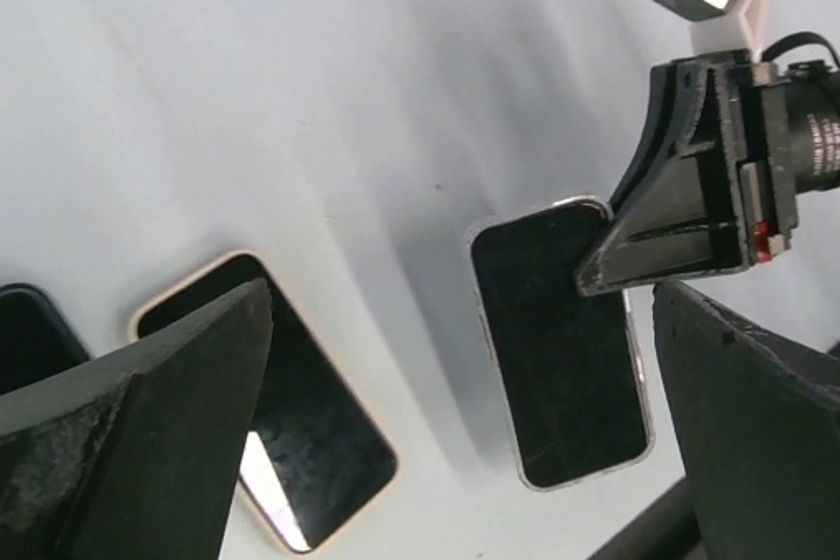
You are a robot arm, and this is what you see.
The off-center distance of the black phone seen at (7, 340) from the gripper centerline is 20cm to the left.
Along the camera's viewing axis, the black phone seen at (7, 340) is 28cm out.
